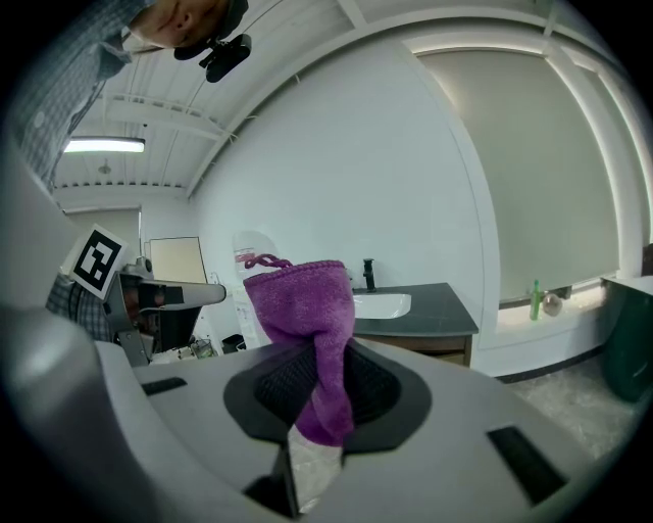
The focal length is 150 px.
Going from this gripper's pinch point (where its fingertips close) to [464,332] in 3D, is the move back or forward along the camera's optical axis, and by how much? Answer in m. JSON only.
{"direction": "forward", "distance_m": 0.191}

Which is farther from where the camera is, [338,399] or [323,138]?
[323,138]

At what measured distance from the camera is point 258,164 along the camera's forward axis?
1.308 metres

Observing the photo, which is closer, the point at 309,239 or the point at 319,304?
the point at 319,304

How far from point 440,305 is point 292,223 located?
107.4 centimetres

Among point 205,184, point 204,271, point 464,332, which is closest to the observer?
point 464,332

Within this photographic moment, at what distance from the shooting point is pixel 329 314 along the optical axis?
0.299 feet

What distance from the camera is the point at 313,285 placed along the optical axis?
94 mm

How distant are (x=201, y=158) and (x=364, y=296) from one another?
3078mm

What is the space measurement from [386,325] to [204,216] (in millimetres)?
3024

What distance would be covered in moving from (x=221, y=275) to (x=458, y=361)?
8.312ft

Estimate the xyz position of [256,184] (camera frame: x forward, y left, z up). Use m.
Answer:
(1.346, 0.706, 0.766)

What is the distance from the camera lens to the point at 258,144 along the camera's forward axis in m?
1.288

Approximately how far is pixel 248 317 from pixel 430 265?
1350 millimetres

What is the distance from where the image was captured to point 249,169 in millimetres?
1388

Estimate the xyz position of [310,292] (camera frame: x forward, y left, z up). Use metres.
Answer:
(0.094, 0.011, -0.019)

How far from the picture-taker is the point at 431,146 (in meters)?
0.628

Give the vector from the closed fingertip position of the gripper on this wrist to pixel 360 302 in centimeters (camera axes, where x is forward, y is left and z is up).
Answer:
(71.9, -18.6, -17.2)

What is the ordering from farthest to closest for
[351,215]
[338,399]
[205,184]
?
[205,184] → [351,215] → [338,399]

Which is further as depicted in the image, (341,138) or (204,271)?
(204,271)

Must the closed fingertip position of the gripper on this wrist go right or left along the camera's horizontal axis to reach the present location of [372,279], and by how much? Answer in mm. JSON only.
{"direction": "right", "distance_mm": 254}

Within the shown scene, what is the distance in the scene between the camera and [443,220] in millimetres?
670

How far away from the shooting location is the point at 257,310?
0.327 feet

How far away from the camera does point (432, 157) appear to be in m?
0.639

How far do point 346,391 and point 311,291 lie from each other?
0.259 feet

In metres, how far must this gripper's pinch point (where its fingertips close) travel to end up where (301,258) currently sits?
1.075

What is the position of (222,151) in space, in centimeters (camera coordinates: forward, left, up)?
(170.7, 154.0, 161.4)
